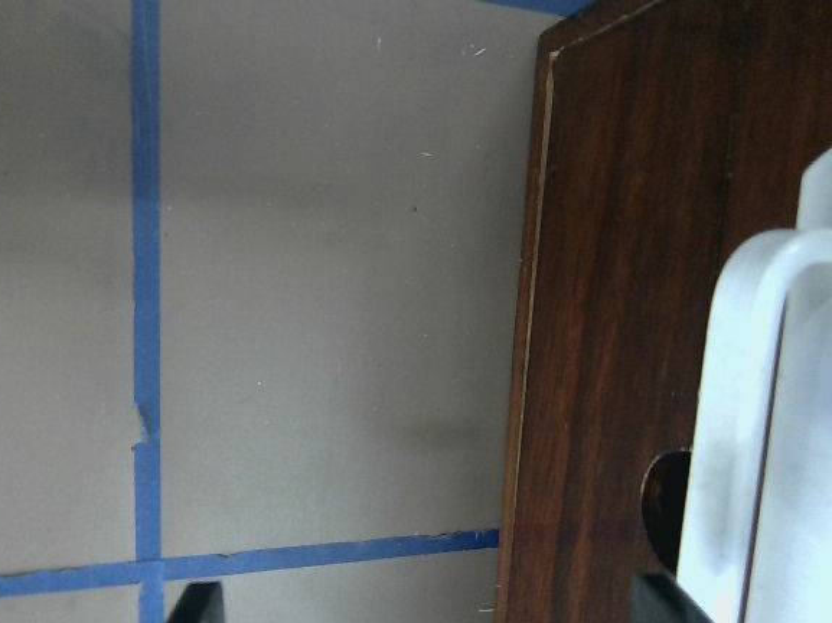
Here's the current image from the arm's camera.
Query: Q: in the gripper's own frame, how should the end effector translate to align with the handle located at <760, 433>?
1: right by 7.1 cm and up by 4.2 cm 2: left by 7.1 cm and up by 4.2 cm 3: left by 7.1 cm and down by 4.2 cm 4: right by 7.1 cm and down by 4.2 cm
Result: 1
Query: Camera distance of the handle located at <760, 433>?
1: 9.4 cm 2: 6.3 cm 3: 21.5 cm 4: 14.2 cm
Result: 4
